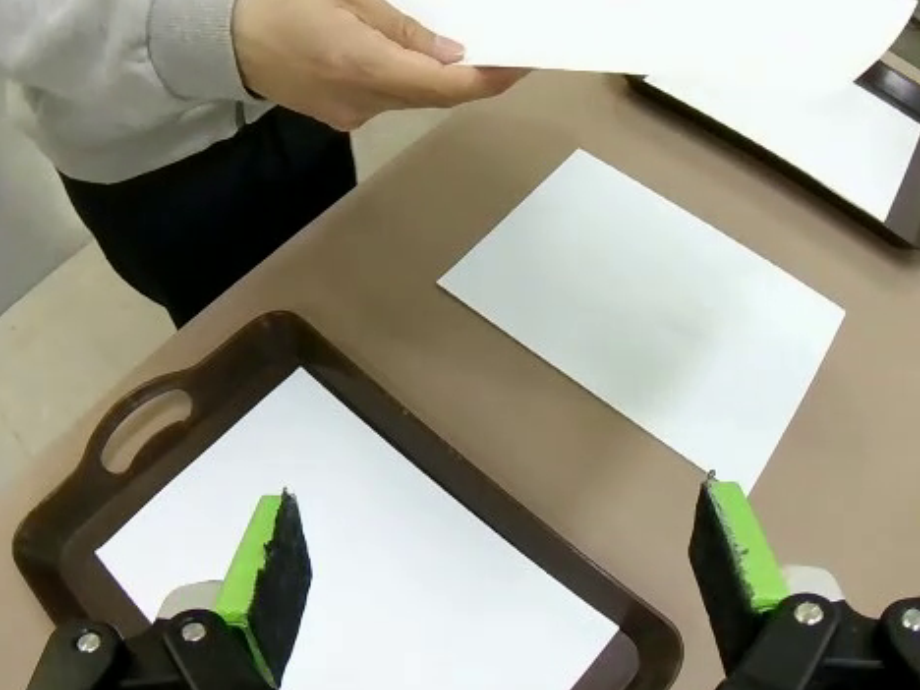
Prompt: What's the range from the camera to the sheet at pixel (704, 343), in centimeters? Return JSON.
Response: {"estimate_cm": 55.9}

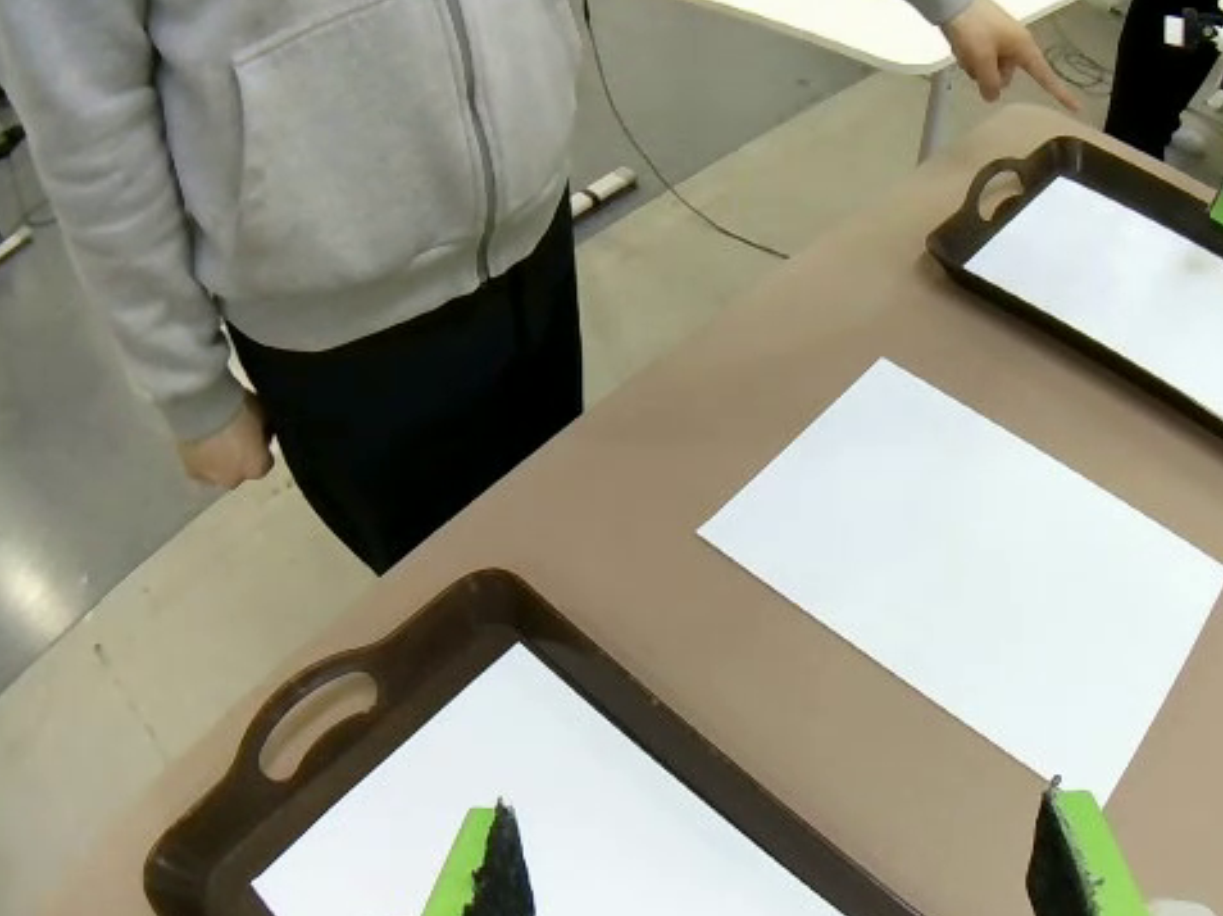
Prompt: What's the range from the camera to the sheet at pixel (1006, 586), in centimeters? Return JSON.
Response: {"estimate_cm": 56.9}

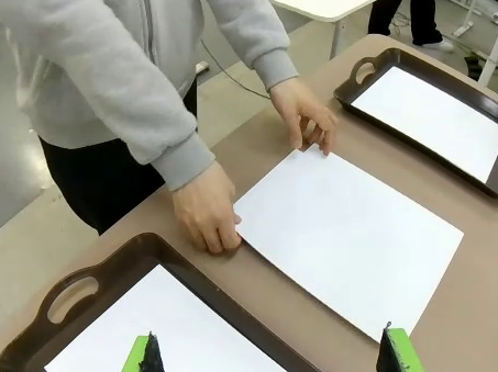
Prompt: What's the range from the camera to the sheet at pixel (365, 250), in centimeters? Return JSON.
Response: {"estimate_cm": 55.8}

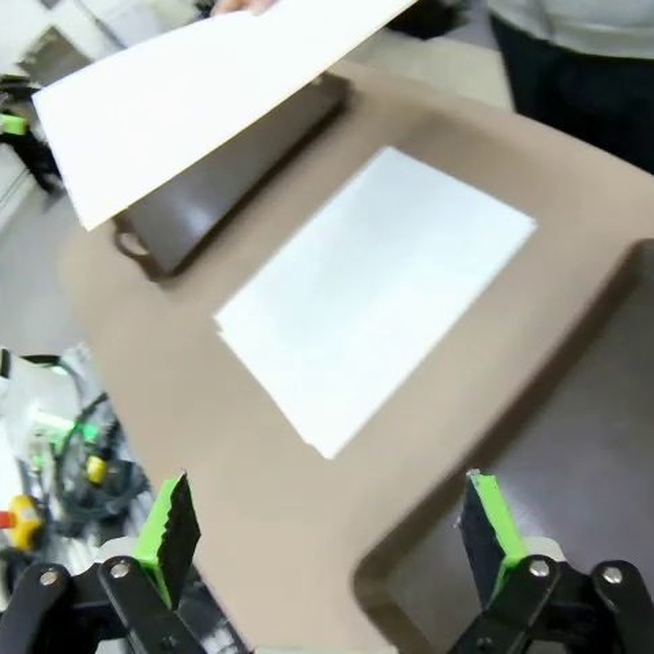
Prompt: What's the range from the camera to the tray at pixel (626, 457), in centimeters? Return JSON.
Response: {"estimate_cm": 31.8}

